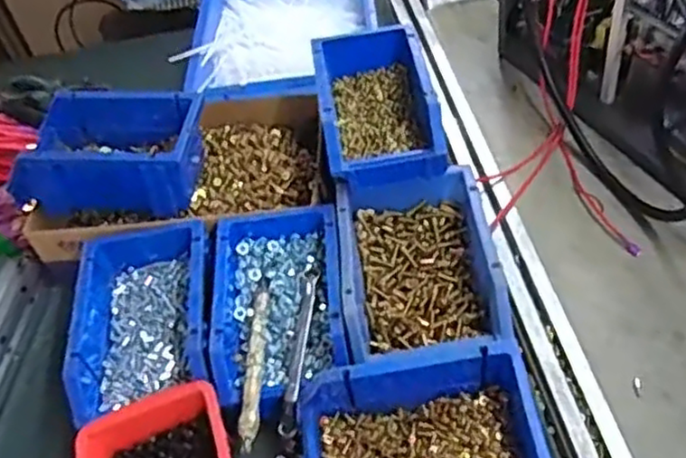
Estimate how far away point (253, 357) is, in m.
0.518
